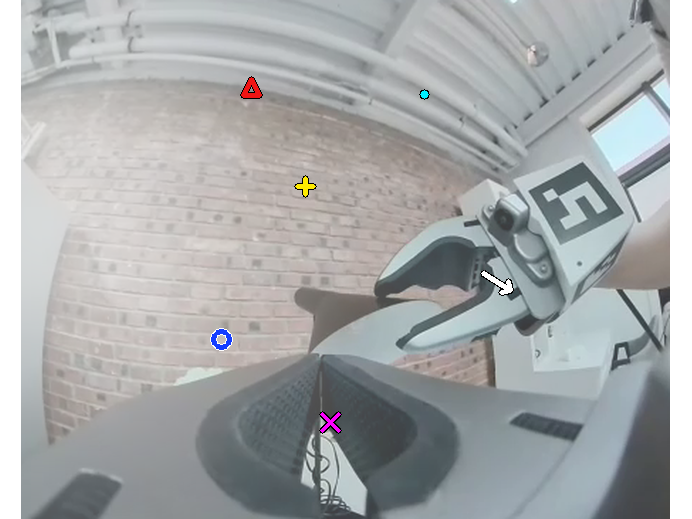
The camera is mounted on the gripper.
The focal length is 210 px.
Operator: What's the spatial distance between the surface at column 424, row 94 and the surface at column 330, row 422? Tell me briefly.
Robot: Just about 183.0 cm.
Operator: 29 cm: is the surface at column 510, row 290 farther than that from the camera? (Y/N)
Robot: N.
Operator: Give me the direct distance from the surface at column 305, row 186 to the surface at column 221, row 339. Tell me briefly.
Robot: Around 75.0 cm, point to point.
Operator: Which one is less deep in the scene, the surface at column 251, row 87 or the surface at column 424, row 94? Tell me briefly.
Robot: Pretty sure it's the surface at column 251, row 87.
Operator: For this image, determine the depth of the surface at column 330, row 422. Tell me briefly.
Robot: Its depth is about 9.8 cm.
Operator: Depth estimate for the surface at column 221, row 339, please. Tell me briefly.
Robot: Maybe 63.1 cm.
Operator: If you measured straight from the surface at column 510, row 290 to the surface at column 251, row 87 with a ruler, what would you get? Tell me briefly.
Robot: They're about 159.2 cm apart.
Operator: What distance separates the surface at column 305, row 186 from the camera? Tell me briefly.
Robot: Its depth is about 97.0 cm.
